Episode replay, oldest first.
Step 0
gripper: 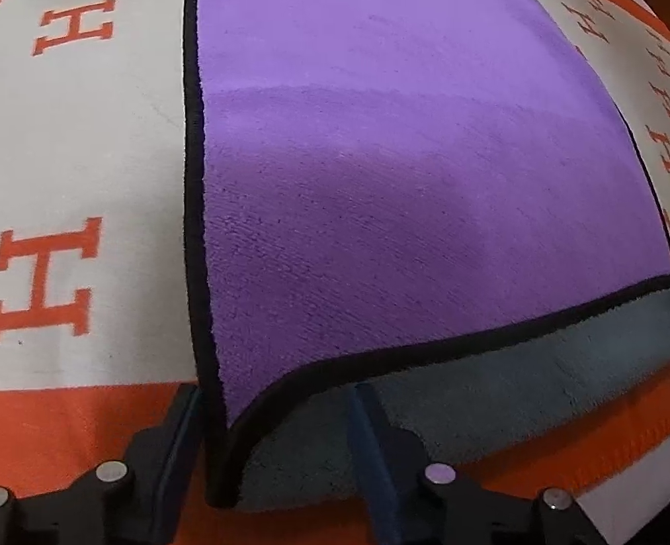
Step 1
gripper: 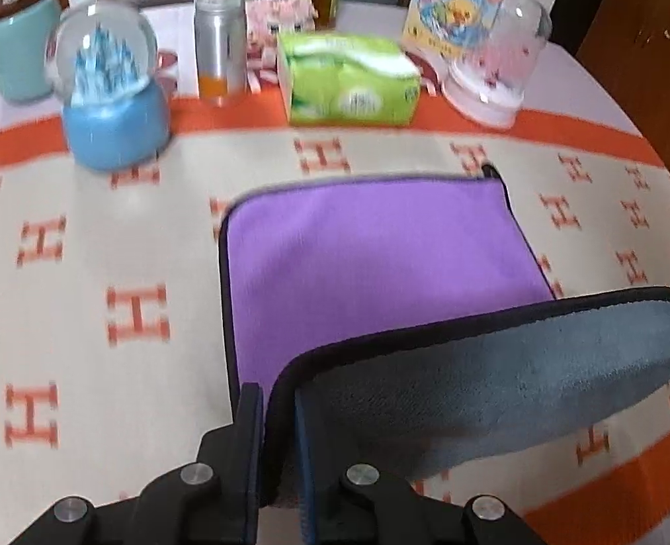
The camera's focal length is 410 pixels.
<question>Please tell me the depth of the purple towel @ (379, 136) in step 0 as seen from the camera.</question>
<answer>166 mm</answer>
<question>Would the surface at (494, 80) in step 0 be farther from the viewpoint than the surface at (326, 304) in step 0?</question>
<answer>yes</answer>
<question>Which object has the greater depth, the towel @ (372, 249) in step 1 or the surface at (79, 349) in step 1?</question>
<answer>the towel @ (372, 249) in step 1</answer>
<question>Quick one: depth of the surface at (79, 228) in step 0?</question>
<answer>130 mm</answer>
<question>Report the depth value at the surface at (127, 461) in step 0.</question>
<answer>75 mm</answer>
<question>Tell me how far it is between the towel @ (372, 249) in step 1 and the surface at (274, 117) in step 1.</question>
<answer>184 mm</answer>
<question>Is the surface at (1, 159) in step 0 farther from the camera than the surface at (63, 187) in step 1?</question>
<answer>no</answer>
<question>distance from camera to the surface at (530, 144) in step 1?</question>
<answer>471 mm</answer>
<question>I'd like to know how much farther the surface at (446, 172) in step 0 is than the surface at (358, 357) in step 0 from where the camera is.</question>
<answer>42 mm</answer>
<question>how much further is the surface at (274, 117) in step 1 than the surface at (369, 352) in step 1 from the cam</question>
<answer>265 mm</answer>
